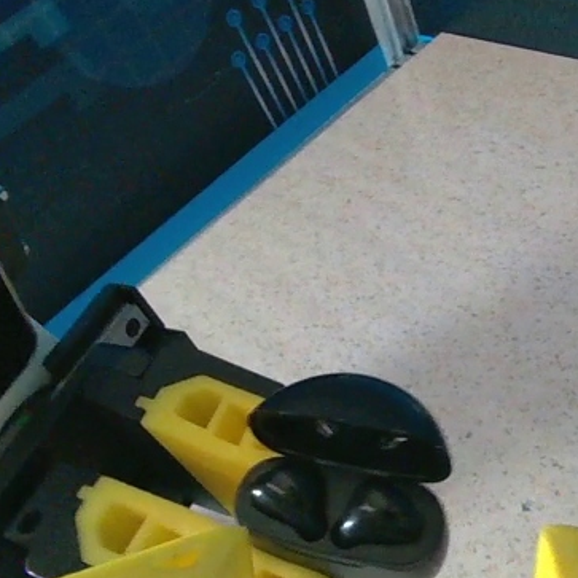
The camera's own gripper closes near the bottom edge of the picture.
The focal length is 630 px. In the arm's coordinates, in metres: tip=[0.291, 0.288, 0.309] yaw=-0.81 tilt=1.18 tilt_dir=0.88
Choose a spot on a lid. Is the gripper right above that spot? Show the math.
Lid: at (351, 429)
Spot straight below the gripper: below the image
Gap right in the image ≈ -0.014 m
Gap up in the image ≈ 0.036 m
Image right, in the arm's axes = (cos(yaw), sin(yaw)) = (cos(-0.81), sin(-0.81)) = (0.689, -0.724)
Image up, in the arm's axes = (-sin(yaw), cos(yaw)) = (0.724, 0.689)
Move = gap right × image right + gap up × image up = -0.014 × (0.689, -0.724) + 0.036 × (0.724, 0.689) = (0.016, 0.035) m
New position = tip + move = (0.291, 0.288) + (0.016, 0.035) = (0.307, 0.323) m
Length of the move = √(0.016² + 0.035²) = 0.038 m
Lined up (within 0.02 m)? 0.038 ≥ 0.02, so no
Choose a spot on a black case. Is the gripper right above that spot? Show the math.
Black case: at (341, 531)
Spot straight below the gripper: below the image
Gap right in the image ≈ -0.020 m
Gap up in the image ≈ 0.019 m
Image right, in the arm's axes = (cos(yaw), sin(yaw)) = (cos(-0.81), sin(-0.81)) = (0.689, -0.724)
Image up, in the arm's axes = (-sin(yaw), cos(yaw)) = (0.724, 0.689)
Move = gap right × image right + gap up × image up = -0.020 × (0.689, -0.724) + 0.019 × (0.724, 0.689) = (0.000, 0.028) m
New position = tip + move = (0.291, 0.288) + (0.000, 0.028) = (0.291, 0.316) m
Length of the move = √(0.000² + 0.028²) = 0.028 m
Lined up (within 0.02 m)? 0.028 ≥ 0.02, so no
